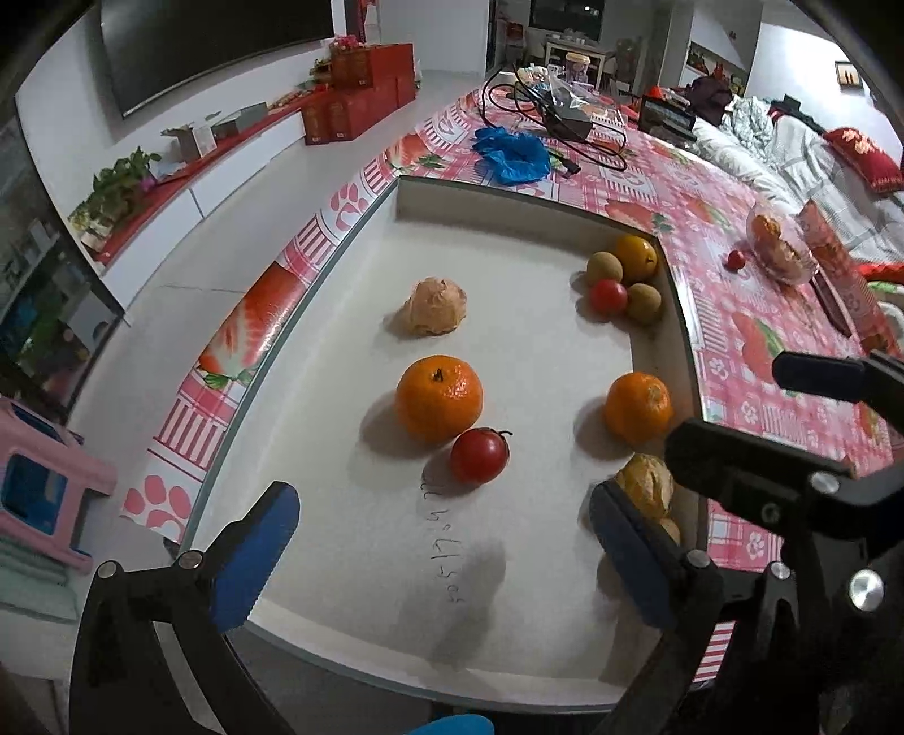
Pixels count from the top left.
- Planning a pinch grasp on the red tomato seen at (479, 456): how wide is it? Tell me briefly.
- The red tomato seen at (479, 456) is roughly 2.4 cm across.
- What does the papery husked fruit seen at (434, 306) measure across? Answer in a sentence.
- Side to side, the width of the papery husked fruit seen at (434, 306) is about 3.1 cm.
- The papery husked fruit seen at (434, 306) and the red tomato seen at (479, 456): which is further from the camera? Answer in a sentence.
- Looking at the papery husked fruit seen at (434, 306) and the red tomato seen at (479, 456), the one further back is the papery husked fruit.
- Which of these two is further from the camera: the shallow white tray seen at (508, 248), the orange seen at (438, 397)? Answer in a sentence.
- Comparing the shallow white tray seen at (508, 248) with the orange seen at (438, 397), the object at greater depth is the shallow white tray.
